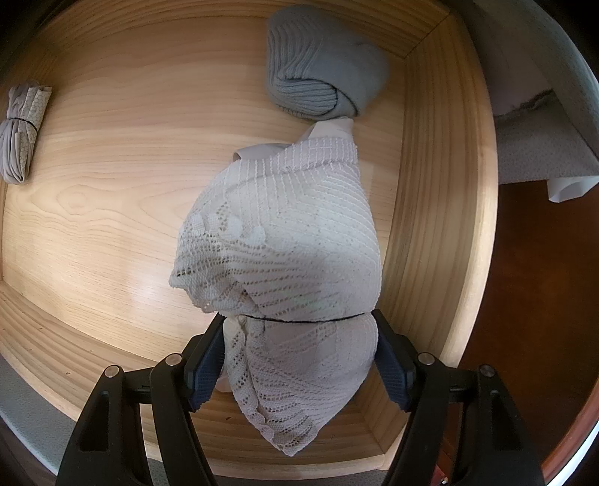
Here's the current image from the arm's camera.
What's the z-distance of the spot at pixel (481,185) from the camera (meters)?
0.07 metres
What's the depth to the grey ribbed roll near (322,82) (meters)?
0.10 metres
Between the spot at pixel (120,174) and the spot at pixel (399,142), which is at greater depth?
The spot at pixel (399,142)
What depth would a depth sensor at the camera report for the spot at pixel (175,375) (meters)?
0.06 metres
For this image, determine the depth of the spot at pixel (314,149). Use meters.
0.08 metres
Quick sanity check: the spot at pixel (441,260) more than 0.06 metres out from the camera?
Yes
